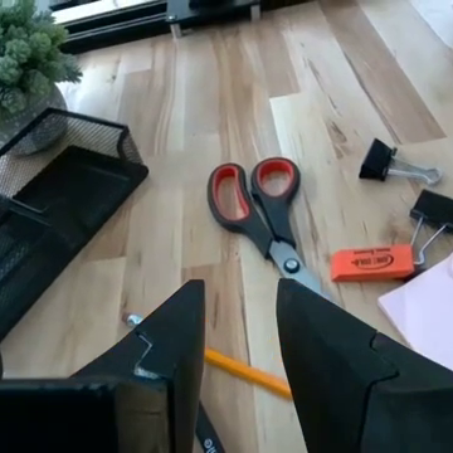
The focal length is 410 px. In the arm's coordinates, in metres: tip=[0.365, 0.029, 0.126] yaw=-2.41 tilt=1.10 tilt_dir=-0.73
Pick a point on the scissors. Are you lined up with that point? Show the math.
Scissors: pixel (268, 232)
Going straight down, the gripper lands at: (290, 445)
Error right in the picture ≈ 0.003 m
Error up in the picture ≈ 0.135 m
Picture right, in the arm's axes = (cos(yaw), sin(yaw)) = (cos(-2.41), sin(-2.41)) = (-0.744, -0.668)
Picture up, in the arm's axes = (-sin(yaw), cos(yaw)) = (0.668, -0.744)
Move = error right · picture right + error up · picture up = 0.003 · (-0.744, -0.668) + 0.135 · (0.668, -0.744) = (0.088, -0.102) m
Goal = tip + move = (0.365, 0.029) + (0.088, -0.102) = (0.453, -0.073) m
Distance to move = √(0.088² + (-0.102)²) = 0.135 m
Lined up (within 0.02 m)? 0.135 ≥ 0.02, so no
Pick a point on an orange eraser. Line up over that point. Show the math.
Orange eraser: pixel (378, 263)
Going straight down, the gripper lands at: (290, 445)
Error right in the picture ≈ 0.067 m
Error up in the picture ≈ 0.096 m
Picture right, in the arm's axes = (cos(yaw), sin(yaw)) = (cos(-2.41), sin(-2.41)) = (-0.744, -0.668)
Picture up, in the arm's axes = (-sin(yaw), cos(yaw)) = (0.668, -0.744)
Move = error right · picture right + error up · picture up = 0.067 · (-0.744, -0.668) + 0.096 · (0.668, -0.744) = (0.014, -0.116) m
Goal = tip + move = (0.365, 0.029) + (0.014, -0.116) = (0.379, -0.087) m
Distance to move = √(0.014² + (-0.116)²) = 0.117 m
Lined up to begin with (within 0.02 m)? 0.117 ≥ 0.02, so no
